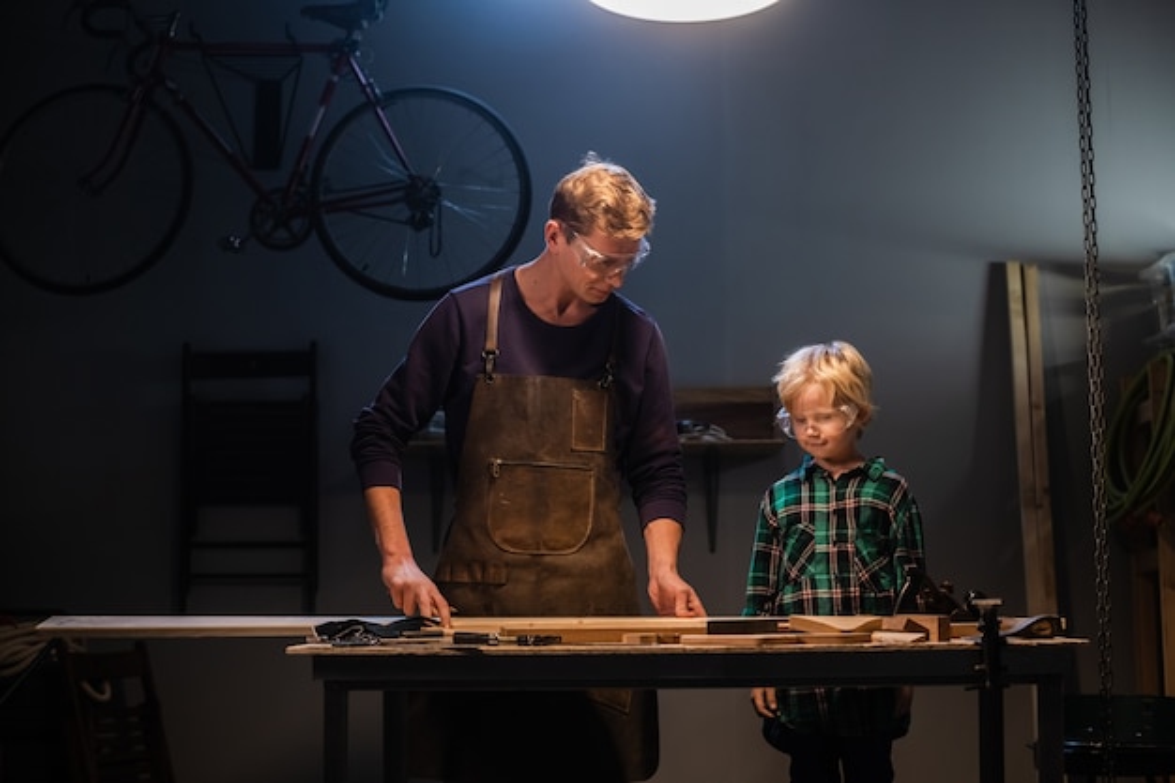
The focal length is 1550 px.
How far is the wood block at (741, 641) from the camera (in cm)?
245.7
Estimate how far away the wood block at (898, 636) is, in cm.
251.6
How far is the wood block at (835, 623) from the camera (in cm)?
266.6
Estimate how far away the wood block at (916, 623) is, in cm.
258.6
